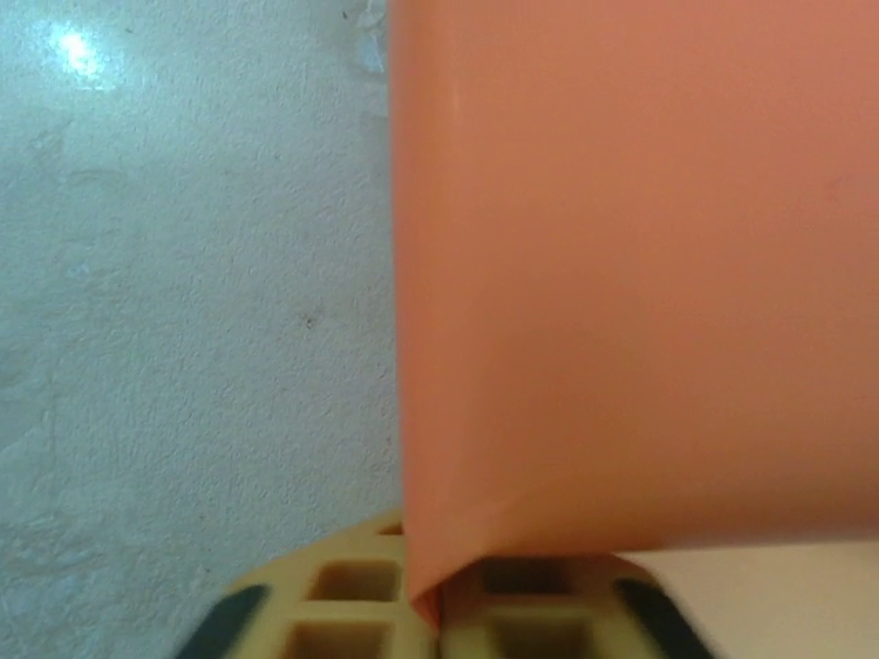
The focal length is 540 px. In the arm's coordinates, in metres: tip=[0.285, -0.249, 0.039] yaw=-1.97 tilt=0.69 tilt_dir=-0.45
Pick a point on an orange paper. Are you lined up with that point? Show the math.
Orange paper: at (636, 181)
Where the gripper would land, going straight down: (433, 507)
Error right in the picture ~ 0.021 m
Error up in the picture ~ 0.041 m
Picture right, in the arm's axes = (cos(yaw), sin(yaw)) = (cos(-1.97), sin(-1.97)) = (-0.389, -0.921)
Picture up, in the arm's axes = (-sin(yaw), cos(yaw)) = (0.921, -0.389)
Move = error right * picture right + error up * picture up = 0.021 * (-0.389, -0.921) + 0.041 * (0.921, -0.389) = (0.030, -0.035) m
Goal = tip + move = (0.285, -0.249) + (0.030, -0.035) = (0.315, -0.284) m
Distance to move = sqrt(0.030**2 + (-0.035)**2) = 0.046 m
Lined up (within 0.02 m)? 0.046 >= 0.02, so no
